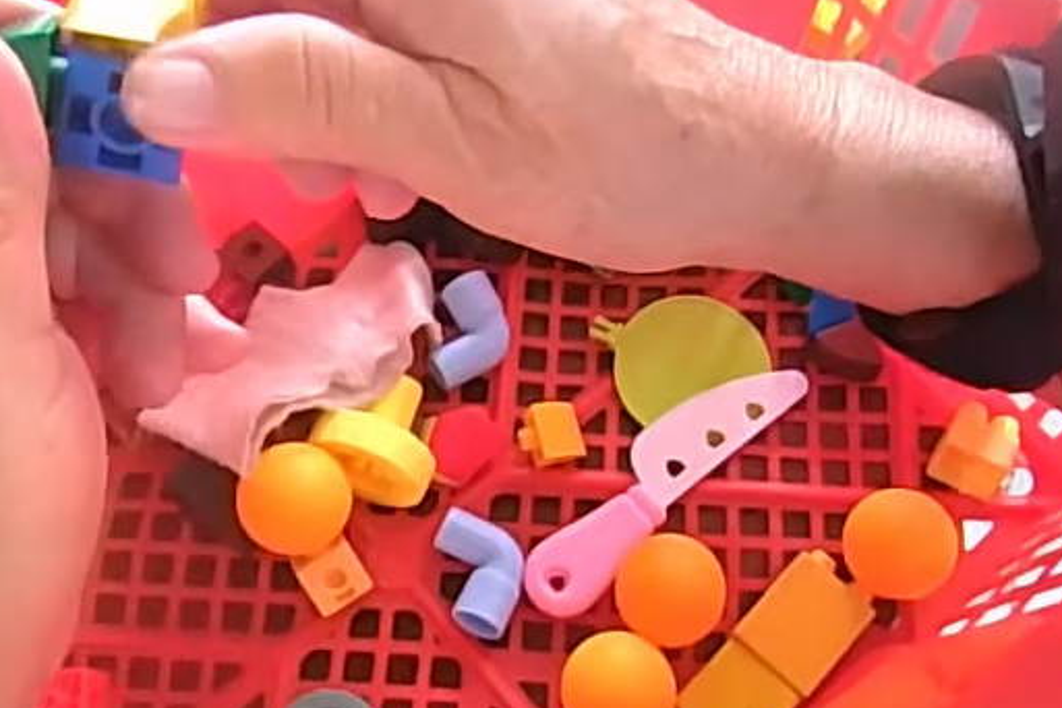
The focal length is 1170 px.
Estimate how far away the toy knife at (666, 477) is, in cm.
42.1
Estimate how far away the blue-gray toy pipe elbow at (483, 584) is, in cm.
40.5
